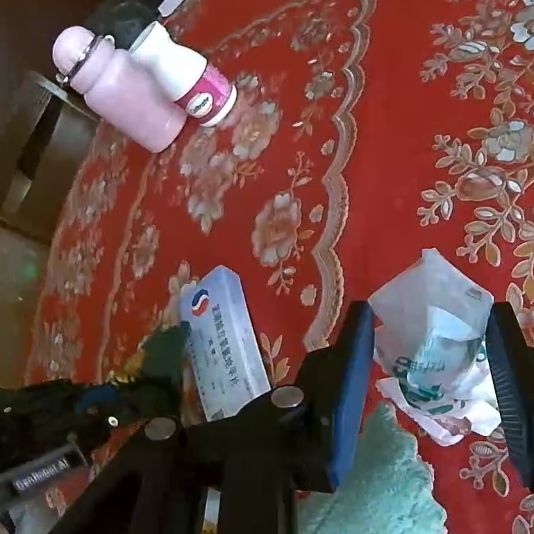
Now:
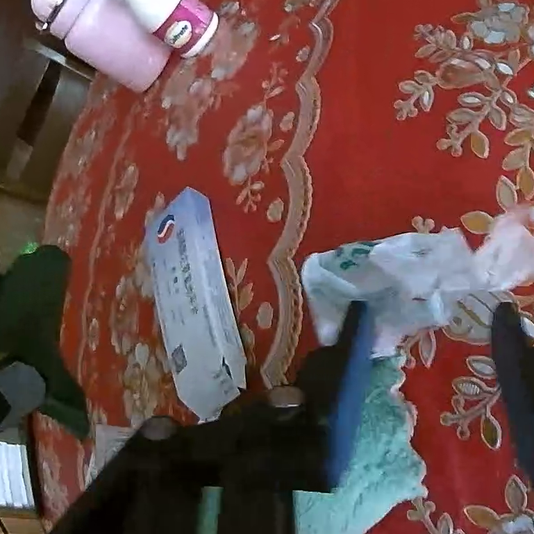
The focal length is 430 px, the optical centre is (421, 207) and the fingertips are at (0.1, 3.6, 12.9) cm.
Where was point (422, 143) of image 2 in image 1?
[443, 249]
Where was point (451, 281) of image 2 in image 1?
[470, 377]
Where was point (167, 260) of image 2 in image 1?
[204, 332]
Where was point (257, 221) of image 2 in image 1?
[291, 303]
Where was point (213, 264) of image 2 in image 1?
[249, 340]
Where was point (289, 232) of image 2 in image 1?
[322, 317]
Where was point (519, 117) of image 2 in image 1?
[525, 232]
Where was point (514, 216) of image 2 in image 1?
[521, 317]
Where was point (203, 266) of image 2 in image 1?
[241, 342]
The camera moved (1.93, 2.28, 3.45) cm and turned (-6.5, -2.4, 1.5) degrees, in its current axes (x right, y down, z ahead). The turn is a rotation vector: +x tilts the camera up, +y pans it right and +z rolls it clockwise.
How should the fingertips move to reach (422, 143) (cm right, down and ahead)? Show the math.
Match in image 1: (443, 249)
Lens distortion: small
Corrected for the turn = (443, 249) rotated by (6.5, 2.4, -1.5) degrees = (461, 199)
Disparity in y = 199 - 143 = 56 px
Pixels from centre = 199 - 207 = -8 px
Depth = (focal length * move down - pixels from centre * move ahead) / disparity = (430 * 2.28 - (-8) * 3.45) / 56 = (980.4 - (-27.6)) / 56 = 1008 / 56 = 18.0 cm
Right of the camera = (x - centre x) * depth / focal length = (422 - 421) * 18.0 / 430 = 0.0 cm
Down from the camera = (y - centre y) * depth / focal length = (143 - 207) * 18.0 / 430 = -2.7 cm
From the fingertips = (right, down, depth) - fingertips = (0.0, -2.7, 18.0) - (0.1, 3.6, 12.9) = (-0.1, -6.3, 5.1) cm
Is that point where the fingertips would close? no
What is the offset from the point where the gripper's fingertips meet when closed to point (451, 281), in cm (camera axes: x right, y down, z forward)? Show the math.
Match in image 1: (470, 377)
Lens distortion: noticeable, but triangulation still works here
Corrected for the turn = (470, 377) rotated by (6.5, 2.4, -1.5) degrees = (490, 322)
Disparity in y = 322 - 281 = 41 px
Pixels from centre = 322 - 207 = 115 px
Depth = (focal length * move down - pixels from centre * move ahead) / disparity = (430 * 2.28 - 115 * 3.45) / 41 = (980.4 - 396.75) / 41 = 583.65 / 41 = 14.2 cm
Right of the camera = (x - centre x) * depth / focal length = (451 - 421) * 14.2 / 430 = 1.0 cm
Down from the camera = (y - centre y) * depth / focal length = (281 - 207) * 14.2 / 430 = 2.4 cm
From the fingertips = (right, down, depth) - fingertips = (1.0, 2.4, 14.2) - (0.1, 3.6, 12.9) = (0.9, -1.2, 1.3) cm
Is that point where the fingertips would close? no
